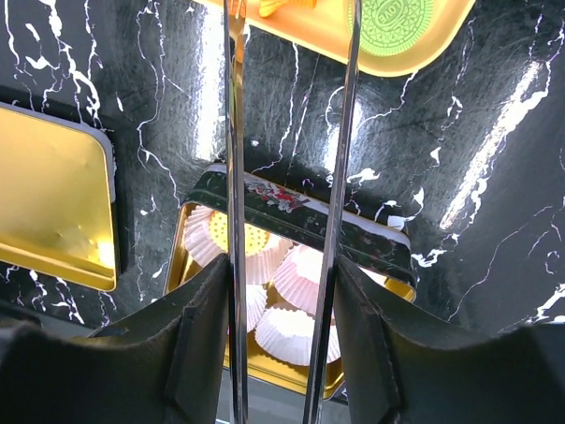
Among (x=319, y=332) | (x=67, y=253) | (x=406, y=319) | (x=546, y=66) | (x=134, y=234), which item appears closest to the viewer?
(x=406, y=319)

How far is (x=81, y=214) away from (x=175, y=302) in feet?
0.937

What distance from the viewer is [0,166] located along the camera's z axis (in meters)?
0.316

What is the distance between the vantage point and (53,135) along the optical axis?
0.942 feet

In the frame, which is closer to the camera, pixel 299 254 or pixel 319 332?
pixel 319 332

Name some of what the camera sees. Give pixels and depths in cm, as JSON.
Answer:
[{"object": "green cookie", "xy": [390, 12], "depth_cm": 19.3}]

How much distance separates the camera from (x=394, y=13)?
19.3 cm

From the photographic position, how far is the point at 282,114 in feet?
0.811

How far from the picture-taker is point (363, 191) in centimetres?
26.8

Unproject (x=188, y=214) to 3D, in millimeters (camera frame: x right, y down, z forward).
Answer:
(-67, 2, 264)

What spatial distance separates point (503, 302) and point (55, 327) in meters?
0.491

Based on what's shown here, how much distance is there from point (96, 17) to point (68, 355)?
256 mm

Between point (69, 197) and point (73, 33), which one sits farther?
point (69, 197)

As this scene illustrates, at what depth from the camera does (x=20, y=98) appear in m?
0.278

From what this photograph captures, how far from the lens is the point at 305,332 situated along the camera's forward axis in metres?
0.321

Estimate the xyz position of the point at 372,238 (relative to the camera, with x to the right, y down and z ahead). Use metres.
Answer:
(0.065, 0.019, 0.264)

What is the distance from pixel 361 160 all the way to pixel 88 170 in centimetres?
22.0

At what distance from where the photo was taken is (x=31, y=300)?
0.429 metres
